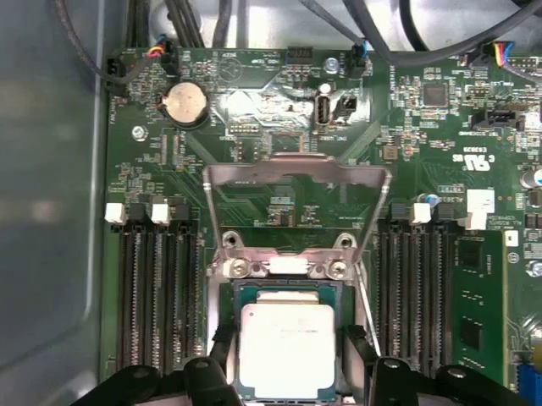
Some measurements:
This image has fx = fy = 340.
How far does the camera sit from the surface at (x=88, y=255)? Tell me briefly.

Depth: 155 millimeters.

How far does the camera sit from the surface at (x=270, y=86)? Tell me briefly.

Depth: 167 millimeters.

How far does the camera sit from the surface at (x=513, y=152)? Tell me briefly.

Depth: 164 millimeters.

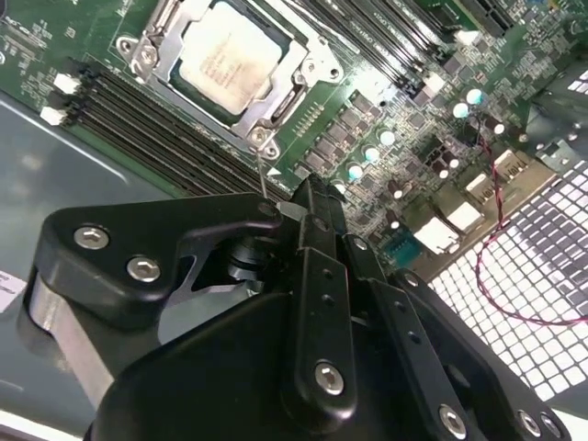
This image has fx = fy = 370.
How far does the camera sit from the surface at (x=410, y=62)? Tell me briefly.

Depth: 187 millimeters.

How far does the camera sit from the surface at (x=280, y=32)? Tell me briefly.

Depth: 180 millimeters.

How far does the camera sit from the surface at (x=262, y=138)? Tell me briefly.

Depth: 206 millimeters.

